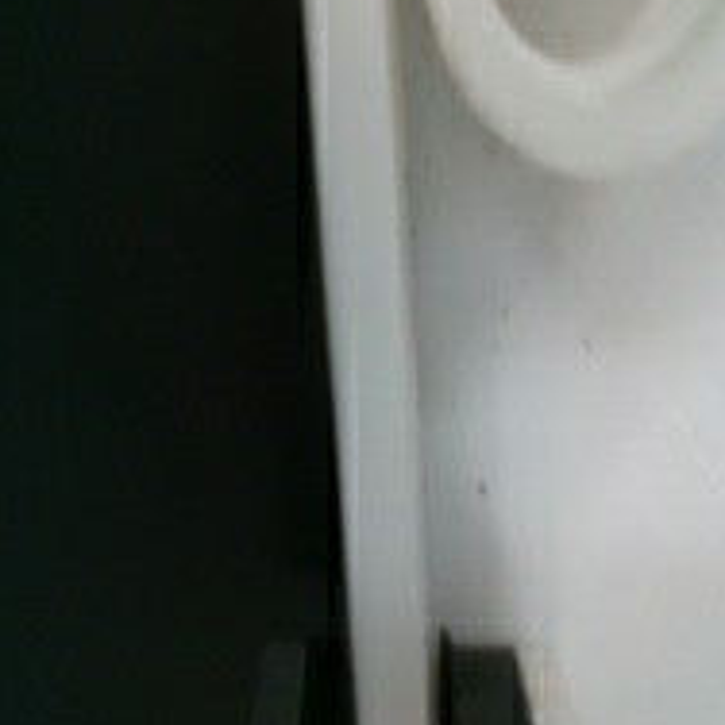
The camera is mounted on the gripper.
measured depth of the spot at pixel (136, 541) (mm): 107
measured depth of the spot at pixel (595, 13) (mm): 73
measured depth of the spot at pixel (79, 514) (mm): 107
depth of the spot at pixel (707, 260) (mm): 75
